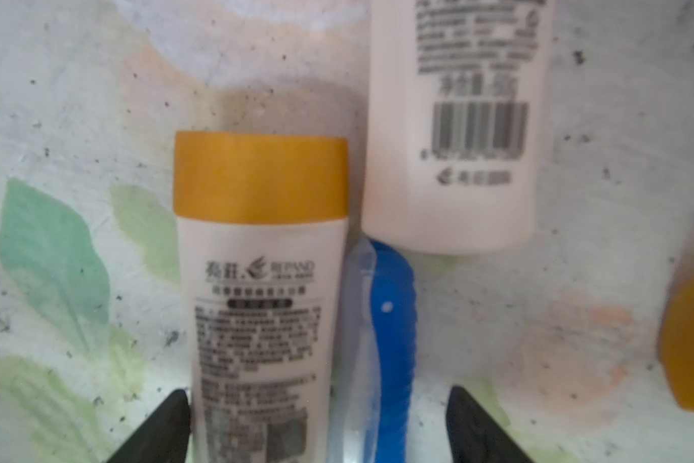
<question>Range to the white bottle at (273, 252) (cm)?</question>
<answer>7 cm</answer>
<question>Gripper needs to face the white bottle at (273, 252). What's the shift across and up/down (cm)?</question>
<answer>1 cm to the left and 5 cm up</answer>
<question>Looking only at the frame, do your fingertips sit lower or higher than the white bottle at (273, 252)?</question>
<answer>lower</answer>
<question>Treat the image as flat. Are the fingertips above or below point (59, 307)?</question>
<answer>below</answer>
